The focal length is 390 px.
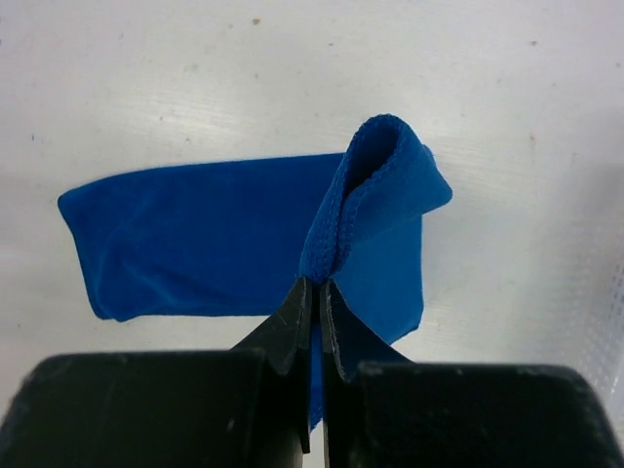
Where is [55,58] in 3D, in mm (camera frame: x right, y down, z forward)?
(-254, -174, 363)

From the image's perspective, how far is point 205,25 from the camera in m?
0.349

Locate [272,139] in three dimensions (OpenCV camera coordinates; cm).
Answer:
(-4.5, -9.4, 36.1)

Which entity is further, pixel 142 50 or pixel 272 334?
pixel 142 50

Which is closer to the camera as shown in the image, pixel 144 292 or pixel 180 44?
pixel 180 44

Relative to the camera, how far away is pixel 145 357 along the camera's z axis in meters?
0.034

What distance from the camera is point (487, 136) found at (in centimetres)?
34.8

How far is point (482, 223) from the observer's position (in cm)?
36.0

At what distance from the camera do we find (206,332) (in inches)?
15.60

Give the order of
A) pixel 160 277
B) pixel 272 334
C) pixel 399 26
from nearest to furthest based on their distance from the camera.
pixel 272 334 < pixel 399 26 < pixel 160 277

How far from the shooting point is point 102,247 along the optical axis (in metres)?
0.386

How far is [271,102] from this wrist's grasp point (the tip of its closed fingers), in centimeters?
25.7

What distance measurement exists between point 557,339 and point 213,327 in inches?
13.55

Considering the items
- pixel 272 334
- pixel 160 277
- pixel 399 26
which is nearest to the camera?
pixel 272 334

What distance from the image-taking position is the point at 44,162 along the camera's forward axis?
379 mm

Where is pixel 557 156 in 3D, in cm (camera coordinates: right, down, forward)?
(21.7, -7.6, 34.6)

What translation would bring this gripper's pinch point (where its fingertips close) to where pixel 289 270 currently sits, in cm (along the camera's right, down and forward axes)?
(-2.8, 1.2, 22.5)

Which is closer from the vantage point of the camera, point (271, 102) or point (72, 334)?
point (271, 102)

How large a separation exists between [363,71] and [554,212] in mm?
220

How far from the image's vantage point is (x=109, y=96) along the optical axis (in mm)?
365

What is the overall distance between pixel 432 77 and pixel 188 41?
0.743ft

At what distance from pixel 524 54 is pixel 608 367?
30.8cm

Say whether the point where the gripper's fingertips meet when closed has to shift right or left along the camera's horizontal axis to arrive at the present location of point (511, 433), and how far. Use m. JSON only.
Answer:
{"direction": "right", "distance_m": 0.016}

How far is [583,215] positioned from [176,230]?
0.387 m

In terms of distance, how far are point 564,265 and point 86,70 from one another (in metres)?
0.493

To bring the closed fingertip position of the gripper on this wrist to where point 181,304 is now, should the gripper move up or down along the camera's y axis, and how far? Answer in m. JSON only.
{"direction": "down", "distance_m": 0.047}

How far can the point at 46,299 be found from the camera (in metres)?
0.403
